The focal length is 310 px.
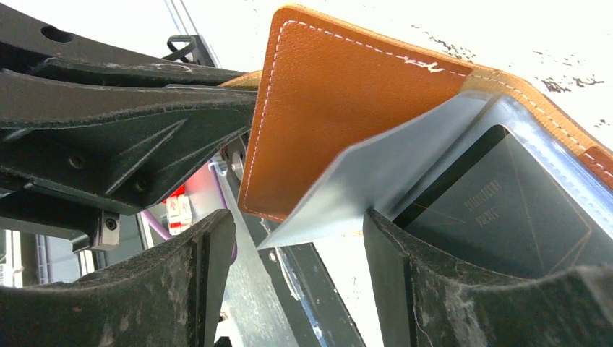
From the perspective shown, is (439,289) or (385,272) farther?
(385,272)

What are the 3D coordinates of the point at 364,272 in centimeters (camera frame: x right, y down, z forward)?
(3.4, 5.9, 19.0)

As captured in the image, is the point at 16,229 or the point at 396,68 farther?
the point at 16,229

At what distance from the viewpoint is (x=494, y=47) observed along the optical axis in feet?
0.326

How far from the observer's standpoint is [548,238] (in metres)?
0.097

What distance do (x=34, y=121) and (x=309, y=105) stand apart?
85 millimetres

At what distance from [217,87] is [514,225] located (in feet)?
0.406

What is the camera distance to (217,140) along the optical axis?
146mm

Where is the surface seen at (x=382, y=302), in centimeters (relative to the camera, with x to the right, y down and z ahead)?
(2.6, 4.5, 11.0)

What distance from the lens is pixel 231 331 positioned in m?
0.658

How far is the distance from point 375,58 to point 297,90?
26 millimetres

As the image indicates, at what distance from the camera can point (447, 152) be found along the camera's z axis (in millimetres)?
117

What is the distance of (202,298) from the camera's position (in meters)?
0.105

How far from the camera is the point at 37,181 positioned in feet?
0.362

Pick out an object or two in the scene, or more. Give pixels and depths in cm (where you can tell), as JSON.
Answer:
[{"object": "credit cards", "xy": [499, 210], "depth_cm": 10.7}, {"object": "clear sleeve", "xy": [354, 181]}]

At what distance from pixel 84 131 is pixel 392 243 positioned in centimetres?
11.7

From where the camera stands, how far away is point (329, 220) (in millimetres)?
143
